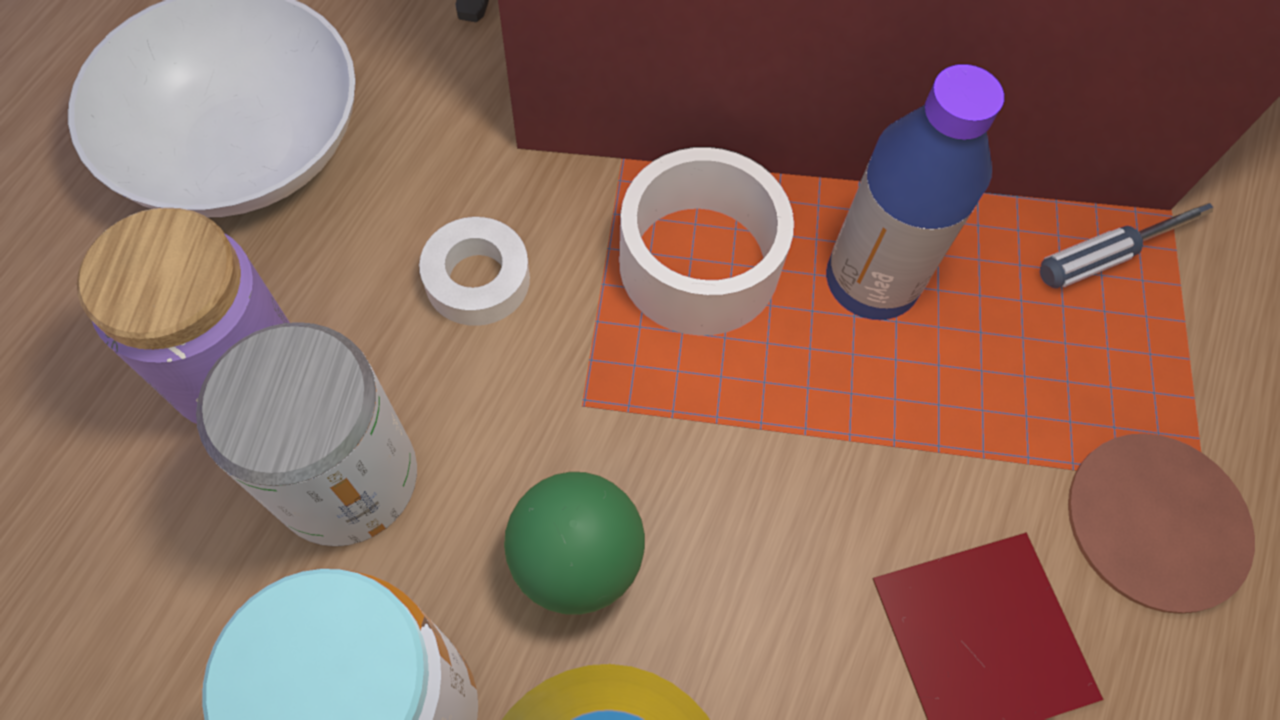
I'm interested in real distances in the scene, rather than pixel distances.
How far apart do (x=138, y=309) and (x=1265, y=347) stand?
1.937 feet

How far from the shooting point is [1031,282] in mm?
570

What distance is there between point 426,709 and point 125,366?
0.299m

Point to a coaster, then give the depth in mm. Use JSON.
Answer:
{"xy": [1161, 523], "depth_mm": 508}

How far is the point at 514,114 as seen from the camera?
56.7 centimetres

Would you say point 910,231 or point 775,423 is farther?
point 775,423

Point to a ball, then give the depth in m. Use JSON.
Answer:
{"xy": [574, 543], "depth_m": 0.431}

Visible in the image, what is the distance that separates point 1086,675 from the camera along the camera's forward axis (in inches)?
18.77

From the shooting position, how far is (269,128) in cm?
59.3

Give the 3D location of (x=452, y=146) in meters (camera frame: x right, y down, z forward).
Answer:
(-0.115, -0.130, 0.597)

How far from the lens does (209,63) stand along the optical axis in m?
0.600

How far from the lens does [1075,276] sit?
55.7 centimetres

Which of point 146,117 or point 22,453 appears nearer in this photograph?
point 22,453

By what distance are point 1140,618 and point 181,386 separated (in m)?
0.483

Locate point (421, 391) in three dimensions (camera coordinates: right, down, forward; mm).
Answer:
(-118, 17, 529)

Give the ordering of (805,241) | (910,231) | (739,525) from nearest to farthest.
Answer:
(910,231)
(739,525)
(805,241)

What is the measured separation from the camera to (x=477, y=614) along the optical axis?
0.481 meters

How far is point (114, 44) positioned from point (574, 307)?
308 millimetres

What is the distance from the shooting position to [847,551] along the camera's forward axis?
0.501 meters
